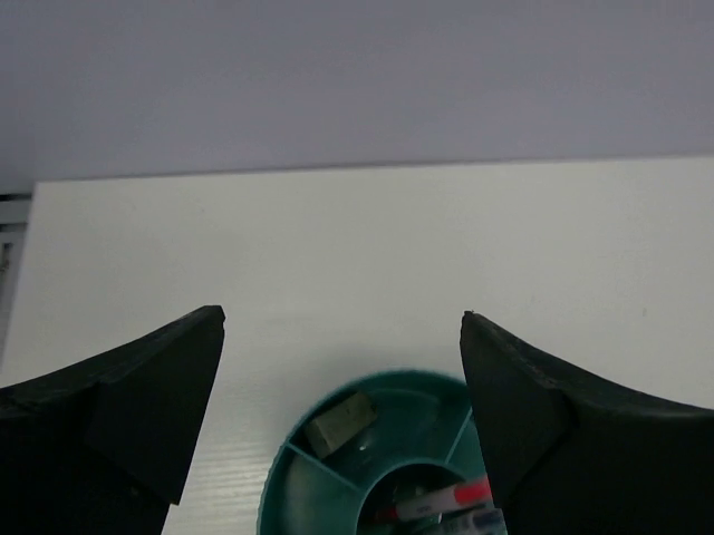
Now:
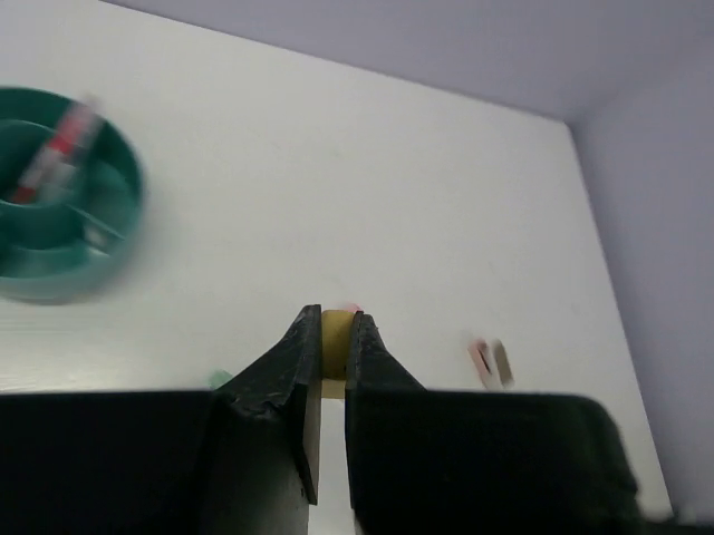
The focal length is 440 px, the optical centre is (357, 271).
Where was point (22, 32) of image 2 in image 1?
[311, 229]
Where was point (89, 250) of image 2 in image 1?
out of view
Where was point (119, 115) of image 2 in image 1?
[425, 307]
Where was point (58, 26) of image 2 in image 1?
[343, 207]
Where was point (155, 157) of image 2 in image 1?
hidden
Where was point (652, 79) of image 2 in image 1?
out of view
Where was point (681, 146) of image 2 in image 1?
out of view
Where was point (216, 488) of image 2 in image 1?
on the gripper
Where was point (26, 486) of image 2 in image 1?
on the gripper
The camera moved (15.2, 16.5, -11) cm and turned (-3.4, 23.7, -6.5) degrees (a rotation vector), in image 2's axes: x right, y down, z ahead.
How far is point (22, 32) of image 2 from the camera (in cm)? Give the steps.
In image 1: (311, 229)
Lens distortion: small
With the camera's turn undone = (311, 229) rotated by (3.4, -23.7, 6.5) degrees = (113, 177)
Shift in y = 177 - 32 = 145 px
Pixels from centre = 177 - 271 = -94 px
Depth = (focal length * move down - pixels from centre * move ahead) / shift = (440 * 16.5 - (-94) * (-11)) / 145 = (7260 - 1034) / 145 = 6226 / 145 = 42.9 cm
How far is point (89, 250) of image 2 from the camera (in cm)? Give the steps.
In image 1: out of view, so can't triangulate
Depth by eye ~ 35.1 cm
